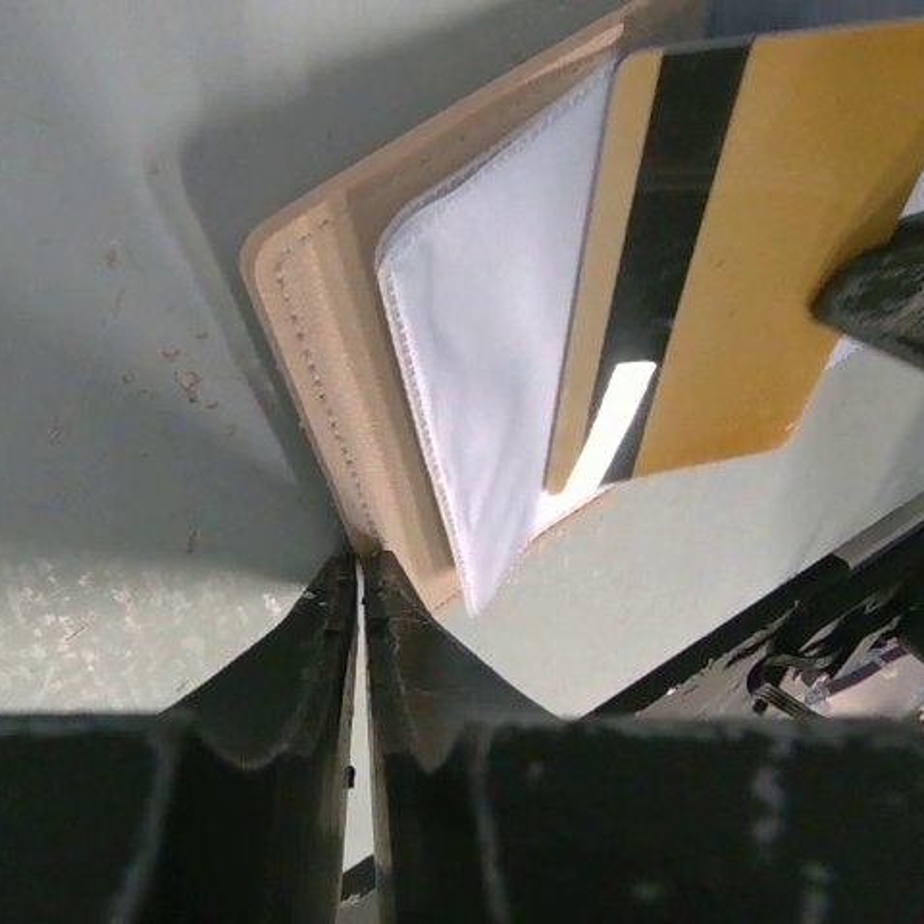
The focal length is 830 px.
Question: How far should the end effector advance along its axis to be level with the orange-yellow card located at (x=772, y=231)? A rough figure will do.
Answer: About 3 cm.

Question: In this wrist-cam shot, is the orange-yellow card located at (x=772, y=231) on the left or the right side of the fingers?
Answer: Right.

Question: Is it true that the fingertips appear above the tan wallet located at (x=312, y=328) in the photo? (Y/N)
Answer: N.

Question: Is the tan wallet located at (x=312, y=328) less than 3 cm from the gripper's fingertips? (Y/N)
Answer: N.

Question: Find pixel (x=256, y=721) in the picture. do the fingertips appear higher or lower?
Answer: Higher.

